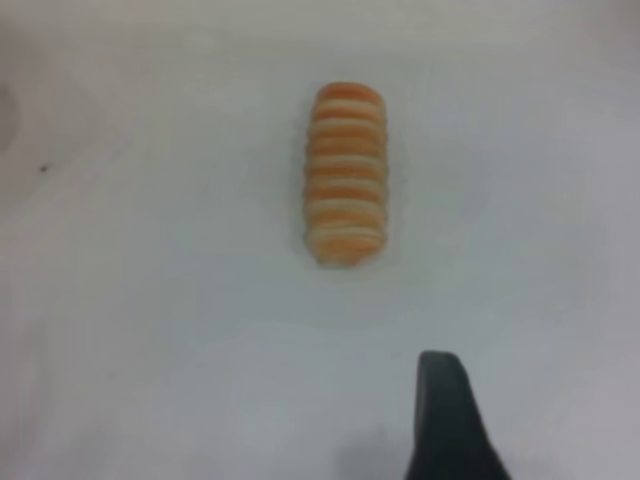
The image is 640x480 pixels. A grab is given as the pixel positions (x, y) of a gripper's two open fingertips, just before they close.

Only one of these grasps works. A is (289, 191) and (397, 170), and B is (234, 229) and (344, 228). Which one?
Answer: A

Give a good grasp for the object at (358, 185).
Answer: [[290, 176], [398, 181]]

